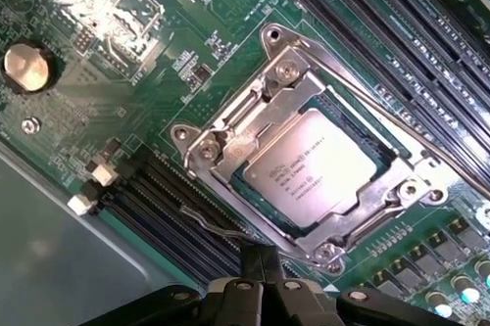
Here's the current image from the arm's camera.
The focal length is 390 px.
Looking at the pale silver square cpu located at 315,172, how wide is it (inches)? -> 1.7 in
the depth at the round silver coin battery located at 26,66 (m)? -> 0.160 m
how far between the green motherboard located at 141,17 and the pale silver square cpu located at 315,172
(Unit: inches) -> 3.7 in
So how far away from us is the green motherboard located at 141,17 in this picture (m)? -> 0.152 m
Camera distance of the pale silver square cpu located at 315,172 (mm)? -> 157 mm
